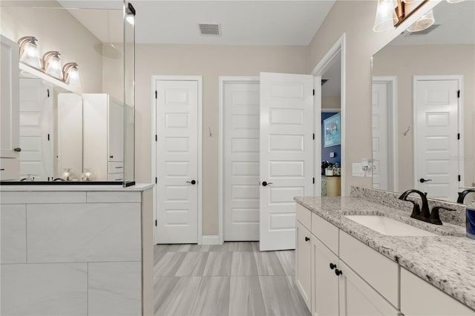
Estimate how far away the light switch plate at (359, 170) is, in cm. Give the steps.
Opposite edges: (359, 162), (359, 177)
Actual size ≈ 13.2 cm
Apparent size = 177 − 162 = 15 px
Focal length ≈ 220 px
Depth = focal length × actual size / apparent size = 220 × 13.2 / 15 = 193.6 cm
